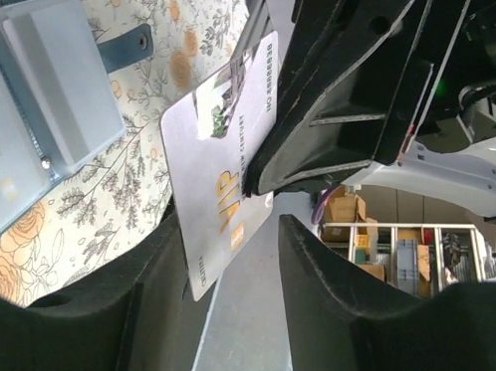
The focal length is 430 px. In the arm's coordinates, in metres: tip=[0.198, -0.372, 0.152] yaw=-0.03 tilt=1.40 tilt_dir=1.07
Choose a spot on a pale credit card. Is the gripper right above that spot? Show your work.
Pale credit card: at (218, 121)
Where the gripper would land: (226, 217)
Gap right in the image ≈ -0.033 m
Gap up in the image ≈ 0.024 m
Image right, in the arm's axes = (cos(yaw), sin(yaw)) = (cos(-0.03), sin(-0.03)) = (1.000, -0.030)
Image up, in the arm's axes = (-sin(yaw), cos(yaw)) = (0.030, 1.000)
Move = gap right × image right + gap up × image up = -0.033 × (1.000, -0.030) + 0.024 × (0.030, 1.000) = (-0.032, 0.025) m
New position = tip + move = (0.198, -0.372) + (-0.032, 0.025) = (0.166, -0.347) m
Distance to move = √((-0.032)² + 0.025²) = 0.041 m
Lined up (within 0.02 m)? 0.041 ≥ 0.02, so no
